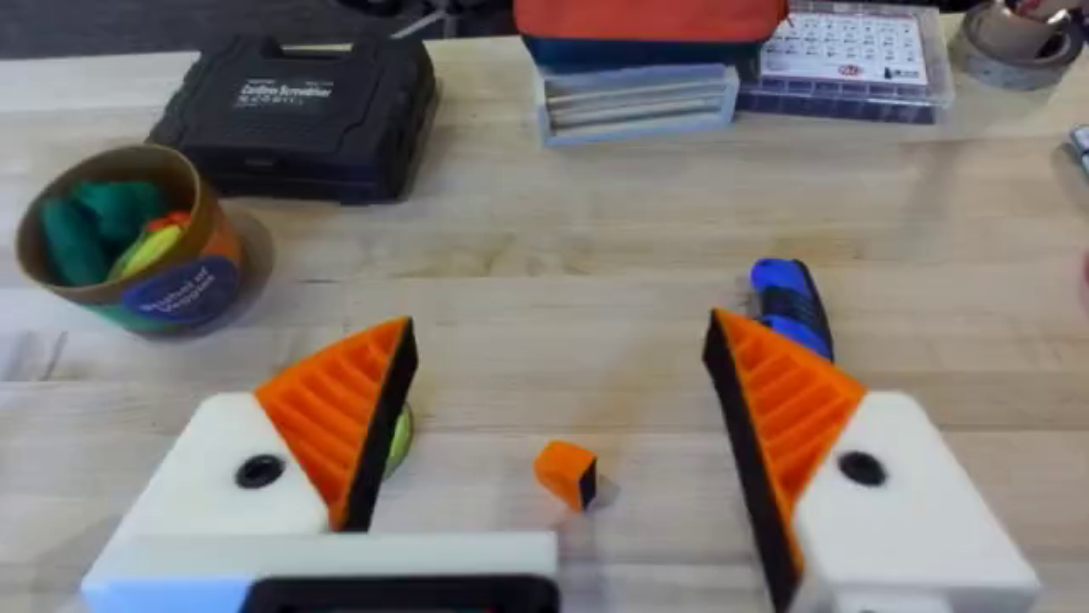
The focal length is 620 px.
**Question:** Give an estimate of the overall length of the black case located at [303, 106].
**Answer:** 24.1 centimetres

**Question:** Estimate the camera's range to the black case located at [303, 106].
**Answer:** 56.5 centimetres

